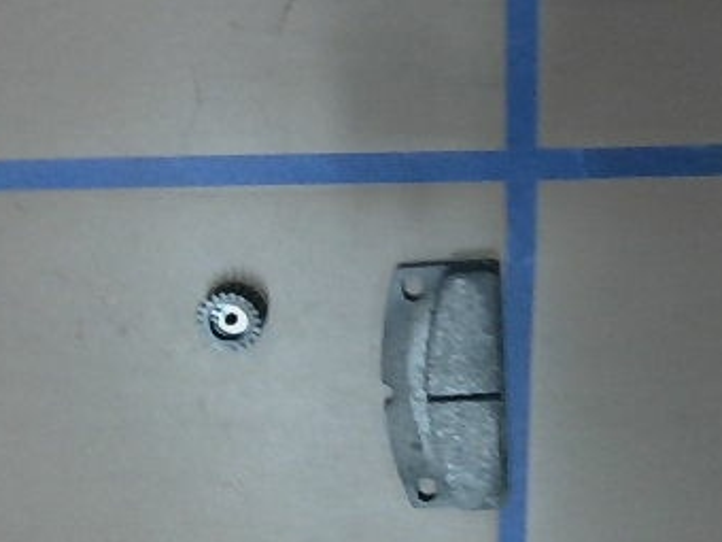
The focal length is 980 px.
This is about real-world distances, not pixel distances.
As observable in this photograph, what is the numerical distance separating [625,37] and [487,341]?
10.3cm

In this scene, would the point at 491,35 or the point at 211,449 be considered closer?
the point at 491,35

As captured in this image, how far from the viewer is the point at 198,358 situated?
338 millimetres

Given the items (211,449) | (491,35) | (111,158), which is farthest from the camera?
(211,449)

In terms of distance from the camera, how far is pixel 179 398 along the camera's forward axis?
1.124 ft

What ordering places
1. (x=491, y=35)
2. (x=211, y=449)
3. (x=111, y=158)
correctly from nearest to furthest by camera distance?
1. (x=491, y=35)
2. (x=111, y=158)
3. (x=211, y=449)

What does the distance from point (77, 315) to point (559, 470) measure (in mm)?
174

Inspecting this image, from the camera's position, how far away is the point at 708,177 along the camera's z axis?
1.006 ft

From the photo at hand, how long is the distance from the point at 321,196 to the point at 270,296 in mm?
38

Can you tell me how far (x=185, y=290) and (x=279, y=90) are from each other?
0.241ft

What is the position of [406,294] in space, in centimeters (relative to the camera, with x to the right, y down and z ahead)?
(1.5, 0.8, 32.3)

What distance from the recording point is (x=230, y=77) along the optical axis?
310 mm

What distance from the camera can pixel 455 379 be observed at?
323 millimetres

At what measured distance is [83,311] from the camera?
0.336 m

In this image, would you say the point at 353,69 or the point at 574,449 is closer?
the point at 353,69

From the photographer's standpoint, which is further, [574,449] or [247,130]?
[574,449]

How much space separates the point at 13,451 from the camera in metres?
0.353

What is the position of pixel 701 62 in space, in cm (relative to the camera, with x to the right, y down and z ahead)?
(10.4, -6.3, 29.7)

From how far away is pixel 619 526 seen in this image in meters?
0.345

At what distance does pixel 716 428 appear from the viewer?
331 mm

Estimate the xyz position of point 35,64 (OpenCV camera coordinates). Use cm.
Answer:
(-10.0, -6.3, 31.4)

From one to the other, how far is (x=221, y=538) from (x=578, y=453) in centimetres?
13.2

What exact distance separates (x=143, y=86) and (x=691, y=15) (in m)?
0.169
